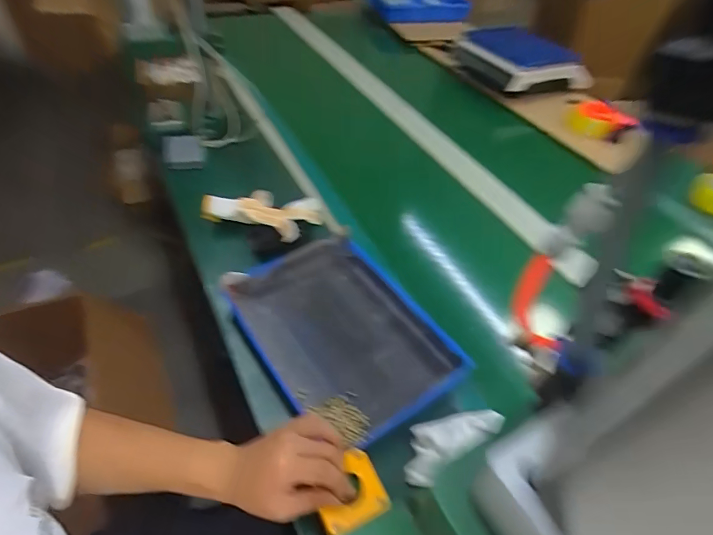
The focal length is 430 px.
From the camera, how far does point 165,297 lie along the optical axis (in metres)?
2.10

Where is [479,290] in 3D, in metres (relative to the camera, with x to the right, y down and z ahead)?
(0.473, 0.090, 1.635)

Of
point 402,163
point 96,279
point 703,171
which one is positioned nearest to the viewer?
point 703,171

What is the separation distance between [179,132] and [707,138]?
99.1cm

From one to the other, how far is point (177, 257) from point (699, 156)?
210.8cm

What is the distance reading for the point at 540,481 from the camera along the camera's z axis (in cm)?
15.1

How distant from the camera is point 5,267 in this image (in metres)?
1.69

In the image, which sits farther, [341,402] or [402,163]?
[402,163]

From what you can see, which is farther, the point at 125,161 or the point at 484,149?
the point at 125,161

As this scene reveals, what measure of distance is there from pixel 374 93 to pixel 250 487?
1.06 m

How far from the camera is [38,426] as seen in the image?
1.190 feet

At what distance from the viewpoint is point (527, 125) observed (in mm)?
1318

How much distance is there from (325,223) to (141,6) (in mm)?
529

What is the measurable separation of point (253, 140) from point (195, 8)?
0.993 ft

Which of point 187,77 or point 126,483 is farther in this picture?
point 187,77

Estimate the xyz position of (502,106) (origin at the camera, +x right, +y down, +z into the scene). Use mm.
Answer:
(451, -498, 1314)

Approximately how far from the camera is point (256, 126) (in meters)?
1.05

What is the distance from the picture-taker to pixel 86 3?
3.845 ft

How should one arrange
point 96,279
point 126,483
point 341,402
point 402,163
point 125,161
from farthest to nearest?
point 96,279
point 125,161
point 402,163
point 341,402
point 126,483

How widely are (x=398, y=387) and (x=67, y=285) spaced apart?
1581 mm

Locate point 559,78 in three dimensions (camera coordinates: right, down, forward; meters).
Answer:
(0.606, -0.566, 1.273)

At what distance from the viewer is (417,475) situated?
0.51 metres

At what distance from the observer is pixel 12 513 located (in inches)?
10.14
